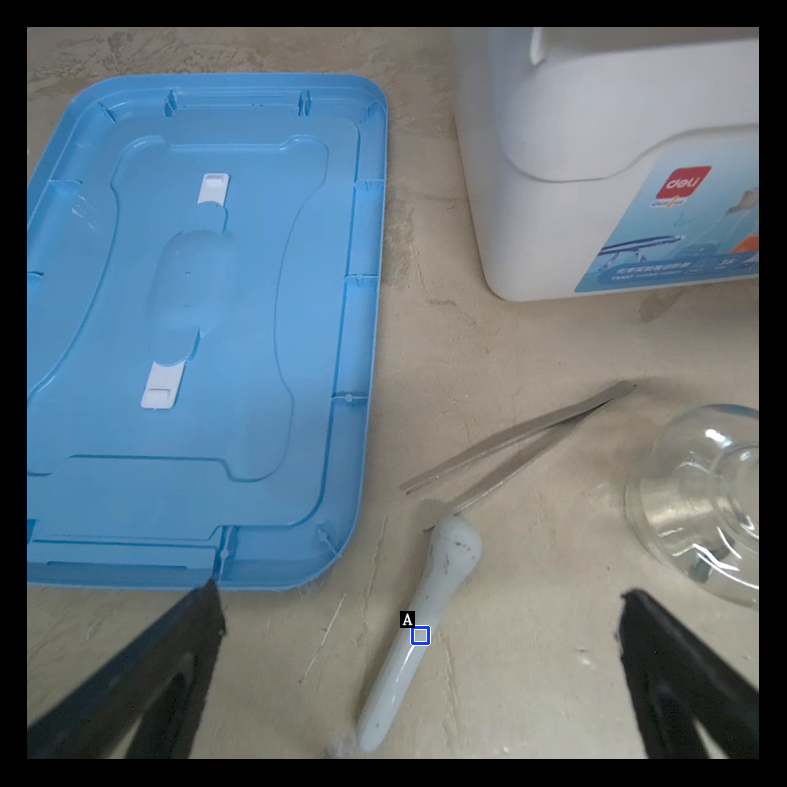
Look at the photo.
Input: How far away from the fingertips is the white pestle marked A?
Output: About 106 millimeters.
